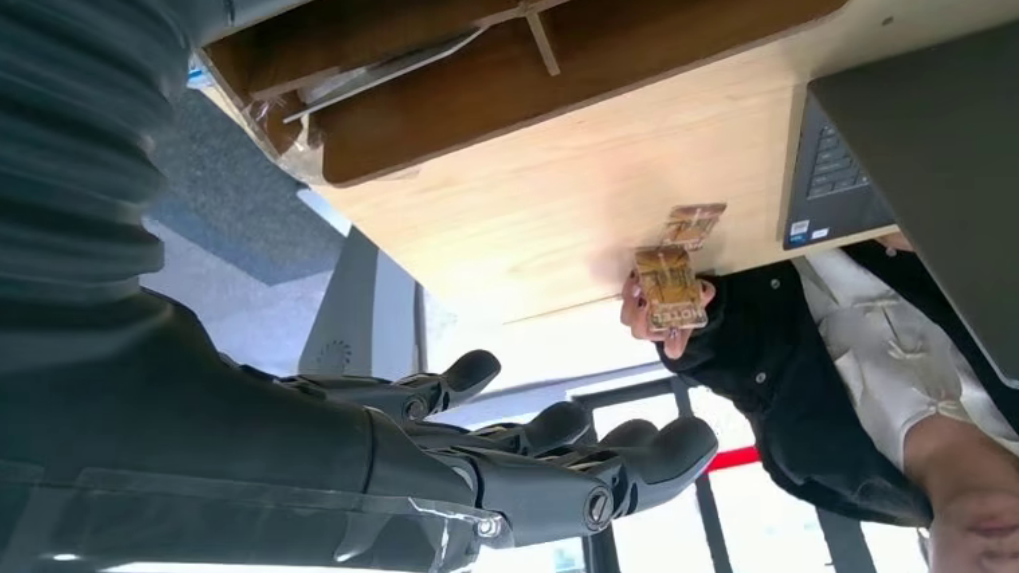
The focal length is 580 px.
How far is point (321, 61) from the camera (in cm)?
19.4
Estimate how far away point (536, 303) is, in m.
0.668
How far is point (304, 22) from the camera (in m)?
0.201
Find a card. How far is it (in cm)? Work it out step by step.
Location: (671, 291)
Edge pixels: (643, 294), (697, 282)
Size in pixels = √((697 - 643)² + (294 - 282)²) = 55 px
Actual size ≈ 5.4 cm
Depth = focal length × actual size / size in pixels = 580 × 5.4 / 55 = 56.9 cm
